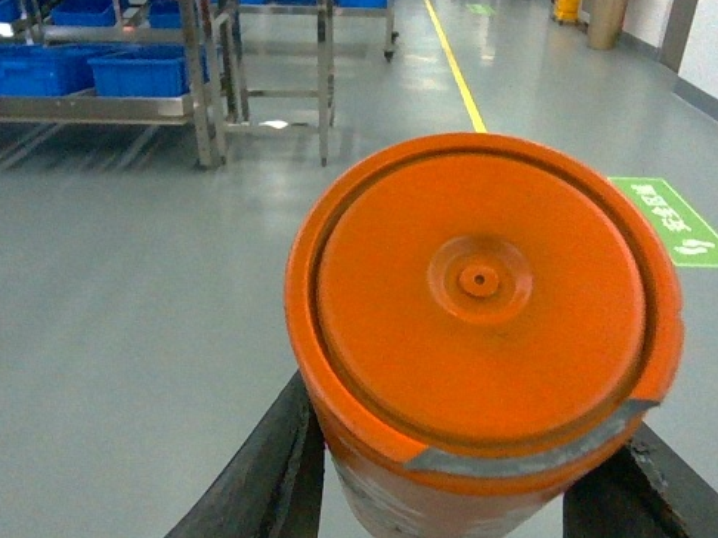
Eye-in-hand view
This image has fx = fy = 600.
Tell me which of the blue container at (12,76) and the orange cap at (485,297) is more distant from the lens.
The blue container is deeper.

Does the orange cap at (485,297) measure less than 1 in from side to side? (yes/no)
No.

